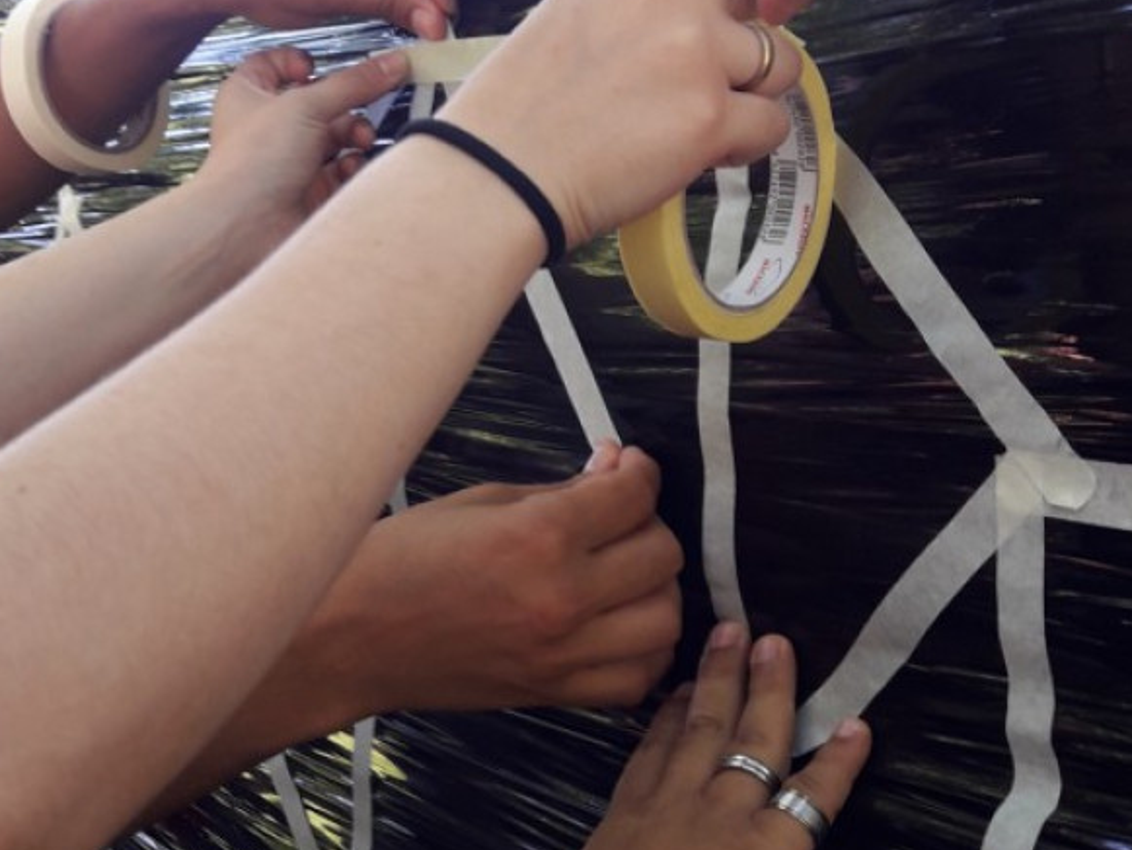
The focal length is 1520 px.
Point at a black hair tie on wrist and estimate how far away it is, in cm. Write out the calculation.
Position in the image: (503, 174)
Edges: (412, 119), (566, 236)
Size in pixels = √((566 - 412)² + (236 - 119)²) = 193 px
True size ≈ 5.5 cm
Depth = focal length × true size / size in pixels = 1520 × 5.5 / 193 = 43.3 cm
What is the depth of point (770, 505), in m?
0.59
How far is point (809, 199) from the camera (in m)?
0.52
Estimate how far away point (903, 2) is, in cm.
52.2
